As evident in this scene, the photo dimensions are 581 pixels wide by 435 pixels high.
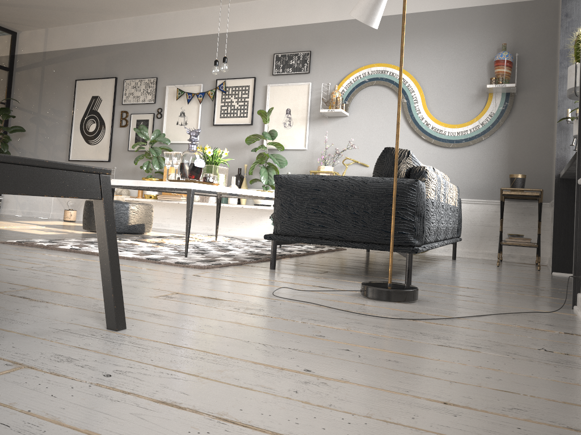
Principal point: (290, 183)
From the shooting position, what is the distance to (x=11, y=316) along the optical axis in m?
1.50

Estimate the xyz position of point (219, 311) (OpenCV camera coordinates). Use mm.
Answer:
(-250, 450, 1761)

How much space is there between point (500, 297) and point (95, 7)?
6557 millimetres

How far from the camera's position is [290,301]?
2.04m

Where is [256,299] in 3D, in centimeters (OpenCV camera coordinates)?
(-14, 47, 204)

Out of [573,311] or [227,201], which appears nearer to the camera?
[573,311]

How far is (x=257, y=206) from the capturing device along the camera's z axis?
5.82m

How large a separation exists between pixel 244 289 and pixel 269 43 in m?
4.57

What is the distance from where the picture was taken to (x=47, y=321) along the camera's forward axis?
57.7 inches

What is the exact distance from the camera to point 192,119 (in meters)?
6.64

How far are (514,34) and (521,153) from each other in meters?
1.22

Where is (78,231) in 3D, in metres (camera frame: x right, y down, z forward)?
(-2.19, 0.50, 5.18)

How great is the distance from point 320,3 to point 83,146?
159 inches

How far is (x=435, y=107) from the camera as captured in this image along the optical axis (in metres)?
5.35

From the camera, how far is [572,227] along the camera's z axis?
12.7ft

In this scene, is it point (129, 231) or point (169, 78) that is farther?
point (169, 78)

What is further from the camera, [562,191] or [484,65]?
[484,65]

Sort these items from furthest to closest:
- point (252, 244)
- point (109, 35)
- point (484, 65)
point (109, 35) → point (484, 65) → point (252, 244)

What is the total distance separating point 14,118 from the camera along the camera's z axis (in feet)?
26.7

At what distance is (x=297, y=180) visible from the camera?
2.96m

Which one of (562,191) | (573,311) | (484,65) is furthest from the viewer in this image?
(484,65)

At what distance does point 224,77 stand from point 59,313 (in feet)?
17.2

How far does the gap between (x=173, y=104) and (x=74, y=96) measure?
73.5 inches
